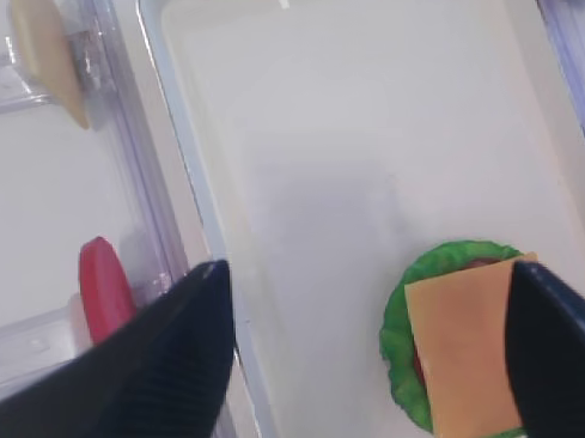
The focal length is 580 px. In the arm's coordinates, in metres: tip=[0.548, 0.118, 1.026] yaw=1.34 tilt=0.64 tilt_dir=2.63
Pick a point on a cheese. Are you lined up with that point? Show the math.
Cheese: at (457, 309)
Where the gripper would land if lowered straight down: (286, 288)
Offset right in the image ≈ 0.090 m
Offset up in the image ≈ -0.012 m
Image right, in the arm's axes = (cos(yaw), sin(yaw)) = (cos(1.34), sin(1.34)) = (0.229, 0.973)
Image up, in the arm's axes = (-sin(yaw), cos(yaw)) = (-0.973, 0.229)
Move = offset right · image right + offset up · image up = 0.090 · (0.229, 0.973) + (-0.012) · (-0.973, 0.229) = (0.032, 0.085) m
New position = tip + move = (0.548, 0.118) + (0.032, 0.085) = (0.580, 0.203) m
Length of the move = √(0.032² + 0.085²) = 0.091 m
Lined up (within 0.02 m)? 0.091 ≥ 0.02, so no
